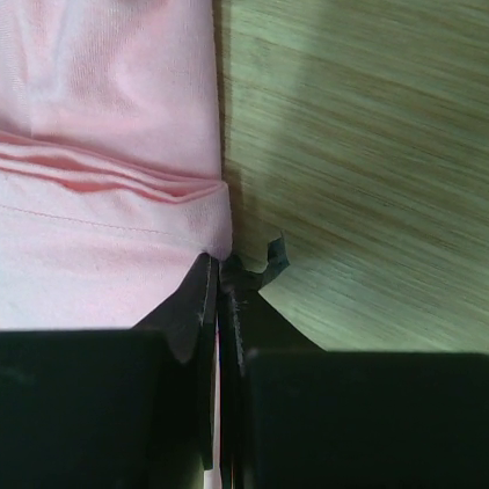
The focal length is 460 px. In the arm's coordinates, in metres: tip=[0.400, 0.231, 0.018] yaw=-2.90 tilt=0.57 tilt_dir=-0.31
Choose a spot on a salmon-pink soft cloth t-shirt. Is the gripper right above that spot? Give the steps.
Salmon-pink soft cloth t-shirt: pixel (38, 182)
Going straight down, the gripper lands at: (226, 257)
Offset right in the image ≈ -0.073 m
Offset up in the image ≈ 0.014 m
Image right, in the arm's axes = (cos(yaw), sin(yaw)) = (cos(-2.90), sin(-2.90)) = (-0.971, -0.239)
Image up, in the arm's axes = (-sin(yaw), cos(yaw)) = (0.239, -0.971)
Move = offset right * image right + offset up * image up = -0.073 * (-0.971, -0.239) + 0.014 * (0.239, -0.971) = (0.074, 0.004) m
New position = tip + move = (0.400, 0.231) + (0.074, 0.004) = (0.474, 0.235) m
Length of the move = sqrt(0.074^2 + 0.004^2) = 0.074 m
Lined up (within 0.02 m)? 0.074 >= 0.02, so no
